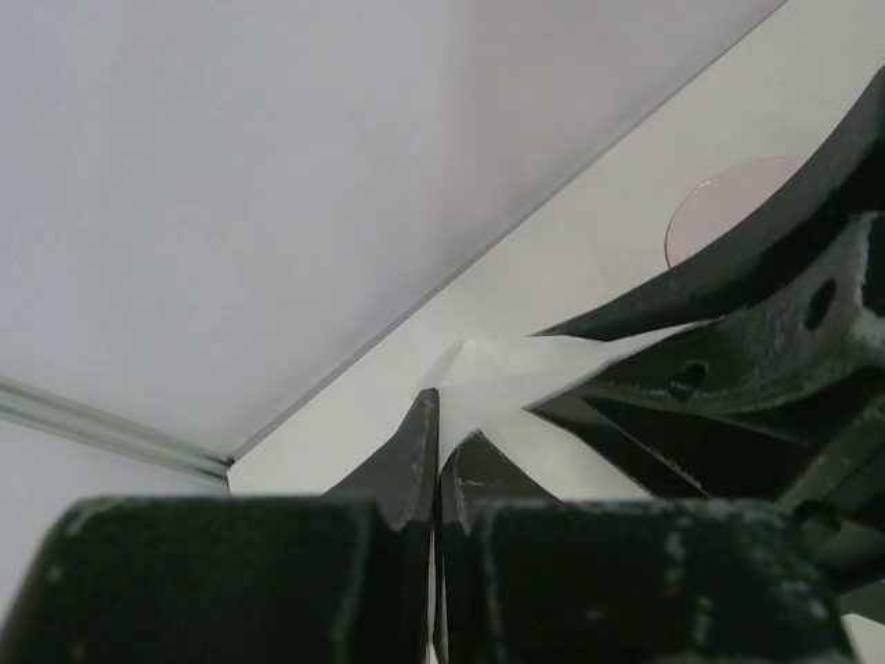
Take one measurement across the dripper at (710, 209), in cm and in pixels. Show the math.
Physical size ≈ 9.3 cm
Edge pixels: (665, 242), (788, 156)
Apparent size = √((788 - 665)² + (242 - 156)²) = 150 px
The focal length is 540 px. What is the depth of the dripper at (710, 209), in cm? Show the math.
Depth = focal length · physical size / apparent size = 540 · 9.3 / 150 = 33.5 cm
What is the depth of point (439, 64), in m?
0.56
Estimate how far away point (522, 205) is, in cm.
72.7
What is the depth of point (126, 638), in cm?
3.0
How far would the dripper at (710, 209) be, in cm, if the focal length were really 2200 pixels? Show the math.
Depth = focal length · physical size / apparent size = 2200 · 9.3 / 150 = 136.4 cm
